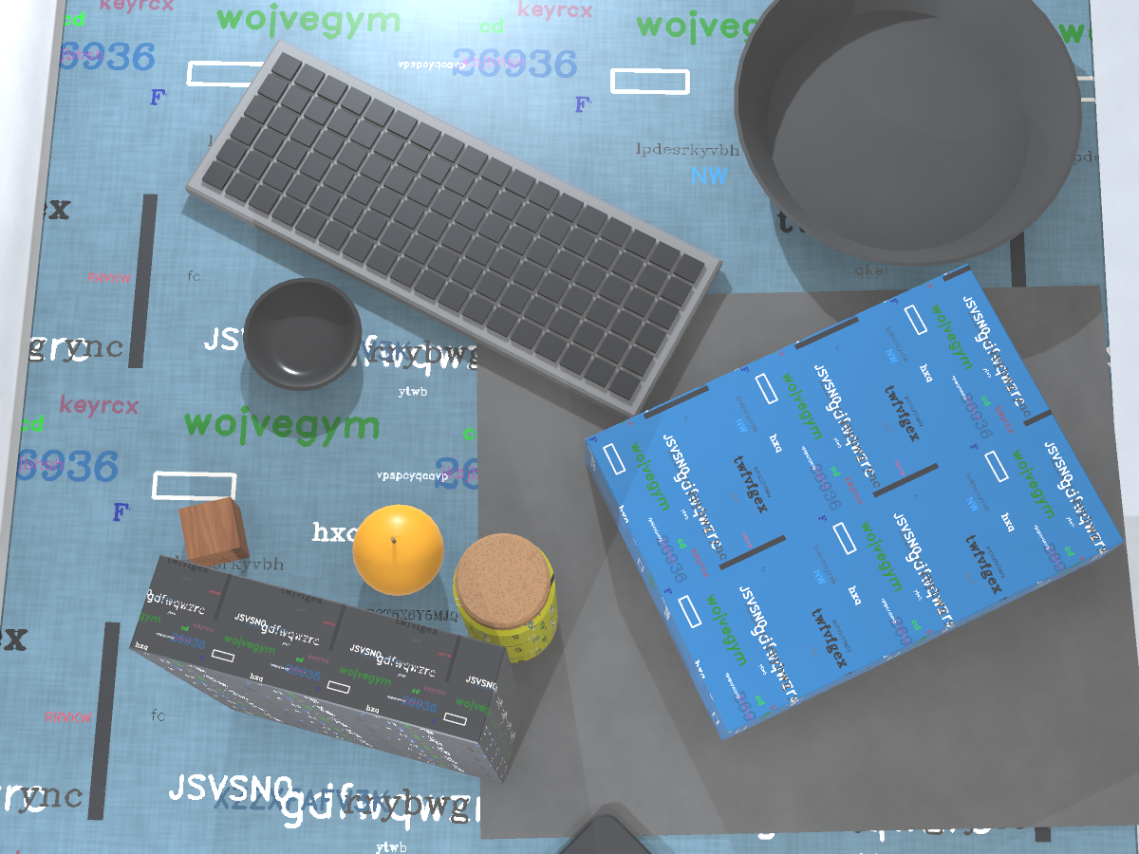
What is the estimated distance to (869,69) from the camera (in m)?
1.31

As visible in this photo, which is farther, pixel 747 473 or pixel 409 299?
pixel 409 299

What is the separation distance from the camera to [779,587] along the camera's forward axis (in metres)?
1.16

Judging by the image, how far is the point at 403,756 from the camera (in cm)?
118.7

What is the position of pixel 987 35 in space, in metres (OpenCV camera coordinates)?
(0.300, -0.281, 1.311)

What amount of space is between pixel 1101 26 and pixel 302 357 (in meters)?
1.32

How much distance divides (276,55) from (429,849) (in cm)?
56.6

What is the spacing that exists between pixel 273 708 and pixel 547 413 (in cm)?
29.5

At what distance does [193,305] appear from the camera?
4.177ft

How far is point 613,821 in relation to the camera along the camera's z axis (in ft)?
3.84

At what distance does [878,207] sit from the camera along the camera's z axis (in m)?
1.28

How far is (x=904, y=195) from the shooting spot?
1286 millimetres

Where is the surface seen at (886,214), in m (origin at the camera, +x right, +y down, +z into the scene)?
(0.222, -0.149, 1.282)

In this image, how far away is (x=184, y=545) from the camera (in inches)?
48.37

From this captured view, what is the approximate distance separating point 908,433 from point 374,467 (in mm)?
358

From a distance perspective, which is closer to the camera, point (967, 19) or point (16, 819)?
point (16, 819)

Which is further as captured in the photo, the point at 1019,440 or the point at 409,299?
the point at 409,299
